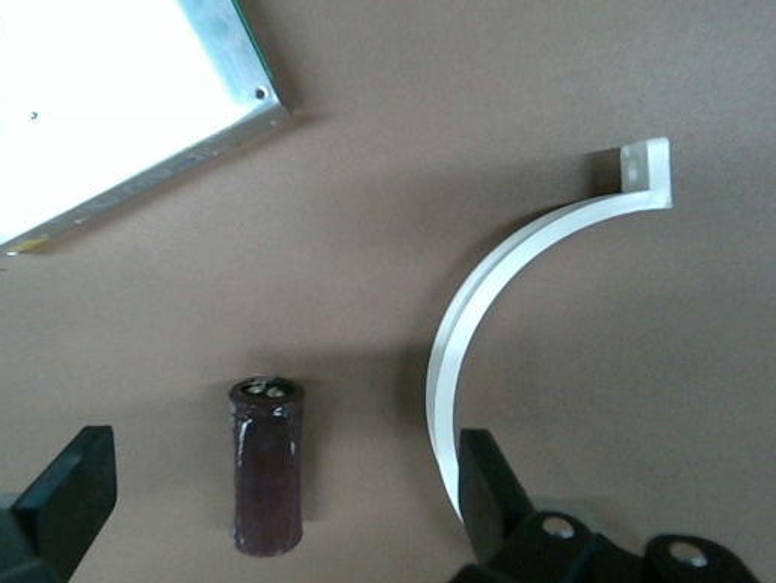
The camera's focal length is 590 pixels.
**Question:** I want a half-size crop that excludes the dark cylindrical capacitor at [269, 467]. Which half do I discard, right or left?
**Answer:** Left

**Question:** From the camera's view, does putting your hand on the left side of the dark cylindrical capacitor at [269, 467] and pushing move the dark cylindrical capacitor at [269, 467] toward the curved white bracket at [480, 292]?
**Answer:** Yes

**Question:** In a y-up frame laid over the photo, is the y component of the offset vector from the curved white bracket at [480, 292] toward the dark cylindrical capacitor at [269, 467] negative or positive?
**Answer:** Negative

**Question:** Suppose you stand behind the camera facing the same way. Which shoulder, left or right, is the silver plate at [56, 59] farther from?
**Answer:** Right

